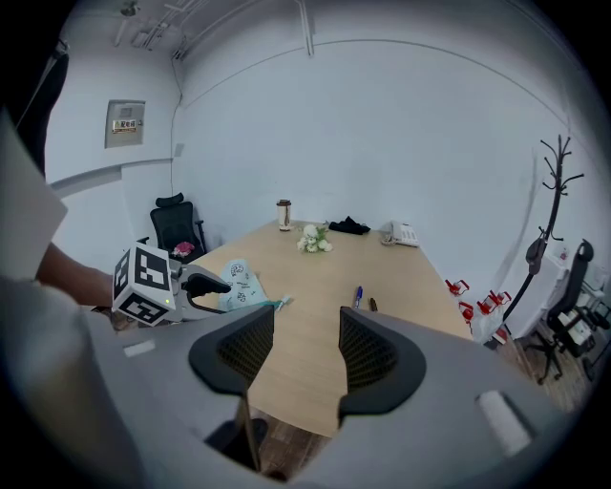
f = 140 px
Is the telephone at (404, 233) nearer the camera than the pens at (360, 296) is?
a. No
b. Yes
Answer: a
depth from camera for the pouch at (239, 280)
a. 189.0 centimeters
b. 64.4 centimeters
c. 110.3 centimeters
d. 37.6 centimeters
Answer: d
Note to self: check how much farther the point at (347, 227) is from the camera than the point at (342, 276).
a. 40.4 centimeters
b. 28.5 centimeters
Answer: a
Please identify which of the point at (322, 328) and the point at (307, 238) is nearest the camera.
a. the point at (307, 238)
b. the point at (322, 328)
Answer: b
Tell me the distance between the pens at (360, 296) and the pouch at (239, 280).
a. 156.5 centimeters
b. 73.9 centimeters
c. 34.9 centimeters
Answer: c
Okay, the point at (368, 226) versus the point at (242, 361): which one's closer to the camera?
a. the point at (368, 226)
b. the point at (242, 361)
Answer: b
From where this photo was taken, how far away is the point at (182, 260)?
a. 61.4 centimeters
b. 20.6 centimeters
c. 35.5 centimeters
d. 106.1 centimeters
Answer: d
